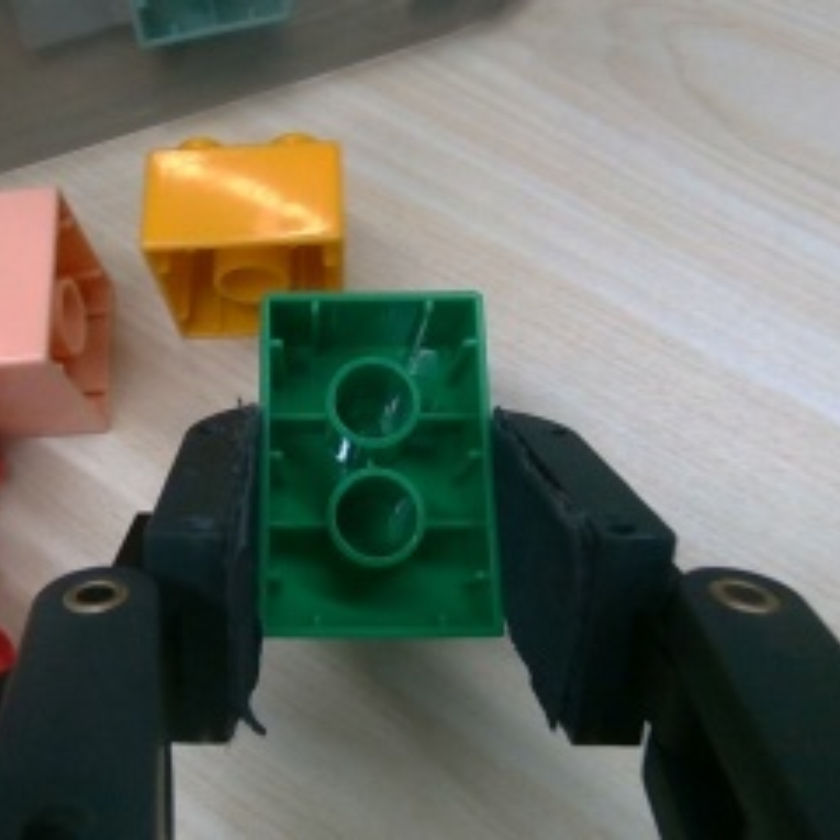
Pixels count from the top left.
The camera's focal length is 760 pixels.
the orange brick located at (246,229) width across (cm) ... 3.1
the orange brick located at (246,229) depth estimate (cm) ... 11.8
